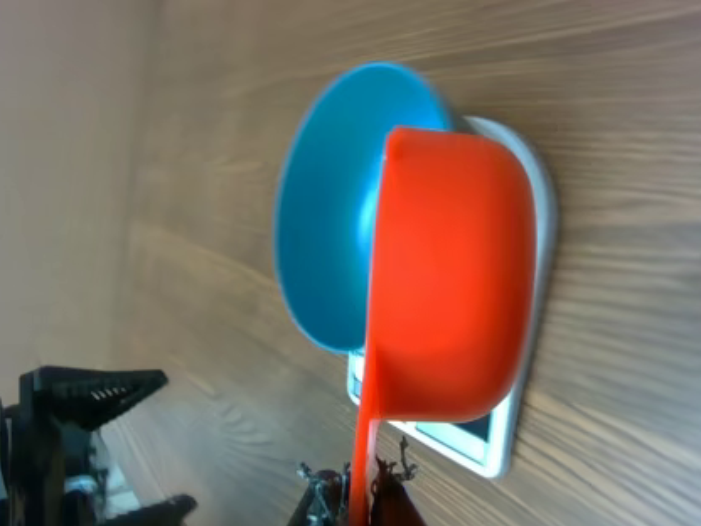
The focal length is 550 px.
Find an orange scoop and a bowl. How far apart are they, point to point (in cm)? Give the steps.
Orange scoop: pixel (455, 233), depth ~ 8.8 cm
Bowl: pixel (381, 98), depth ~ 33.4 cm
Difference in the image plane ~ 11.3 cm
Depth difference = 33.4 - 8.8 = 24.6 cm
Straight-line distance = sqrt(difference in the image plane**2 + depth difference**2) = sqrt(11.3**2 + 24.6**2) = 27.1 cm
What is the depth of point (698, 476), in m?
0.262
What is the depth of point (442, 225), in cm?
8.8
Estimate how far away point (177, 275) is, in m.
0.785
